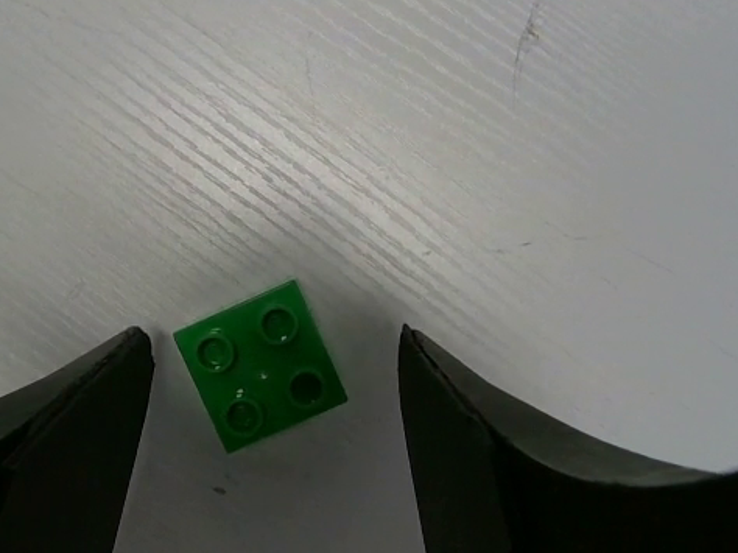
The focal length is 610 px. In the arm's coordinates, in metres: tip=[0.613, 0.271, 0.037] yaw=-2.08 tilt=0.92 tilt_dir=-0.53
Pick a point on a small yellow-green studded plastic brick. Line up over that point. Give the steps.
Small yellow-green studded plastic brick: at (259, 363)
Going straight down, the gripper lands at: (273, 343)
Error right in the image ≈ -0.003 m
Error up in the image ≈ -0.004 m
Image right, in the arm's axes = (cos(yaw), sin(yaw)) = (cos(-2.08), sin(-2.08)) = (-0.487, -0.873)
Image up, in the arm's axes = (-sin(yaw), cos(yaw)) = (0.873, -0.487)
Move = error right × image right + error up × image up = -0.003 × (-0.487, -0.873) + (-0.004) × (0.873, -0.487) = (-0.002, 0.005) m
New position = tip + move = (0.613, 0.271) + (-0.002, 0.005) = (0.611, 0.276) m
Distance to move = √((-0.002)² + 0.005²) = 0.005 m
Already lined up (within 0.02 m)? 0.005 < 0.02, so yes
